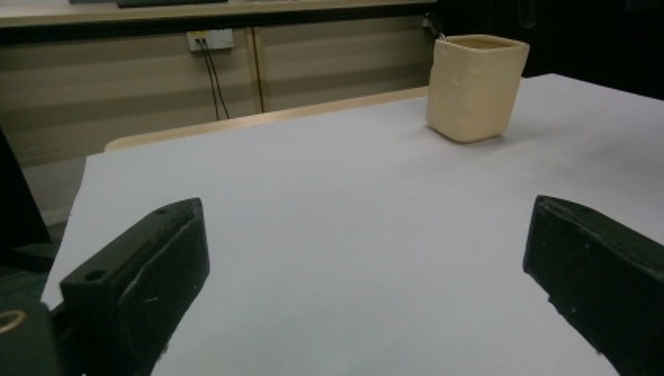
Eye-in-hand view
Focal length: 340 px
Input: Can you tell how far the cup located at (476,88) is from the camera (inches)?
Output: 14.3 inches
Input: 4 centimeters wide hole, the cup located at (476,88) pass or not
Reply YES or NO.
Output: NO
